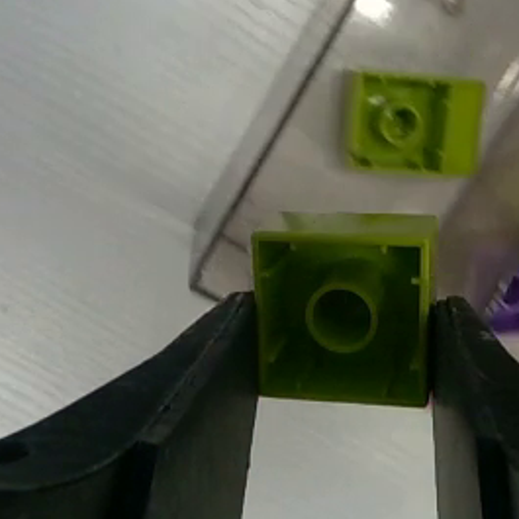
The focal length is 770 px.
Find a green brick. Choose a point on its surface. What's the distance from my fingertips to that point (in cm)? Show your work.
Where the fingertips would meet: at (339, 312), depth ~ 14.9 cm
Green brick: at (412, 124), depth ~ 24.4 cm
Ahead = object depth - fingertip depth = 24.4 - 14.9 = 9.5 cm
Right of the fingertips ~ 1.9 cm
Down from the fingertips ~ -4.9 cm
Distance = sqrt(ahead**2 + right**2 + down**2) = sqrt(9.5**2 + 1.9**2 + (-4.9)**2) = 10.9 cm
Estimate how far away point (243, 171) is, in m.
0.257
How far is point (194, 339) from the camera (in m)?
0.116
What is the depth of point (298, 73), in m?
0.254
